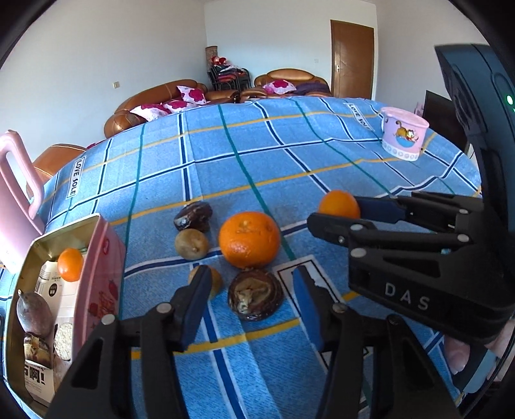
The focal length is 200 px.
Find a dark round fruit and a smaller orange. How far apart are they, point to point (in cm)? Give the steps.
Dark round fruit: pixel (254, 294), depth ≈ 11.6 cm
Smaller orange: pixel (338, 202), depth ≈ 13.4 cm
Offset across the image ≈ 8.5 cm
Depth offset = 13.4 − 11.6 = 1.8 cm
Straight-line distance = √(offset across the image² + depth offset²) = √(8.5² + 1.8²) = 8.7 cm
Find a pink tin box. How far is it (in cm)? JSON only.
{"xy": [104, 272], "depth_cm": 12.6}
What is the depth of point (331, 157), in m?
0.270
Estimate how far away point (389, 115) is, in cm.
24.9
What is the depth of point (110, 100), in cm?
164.2
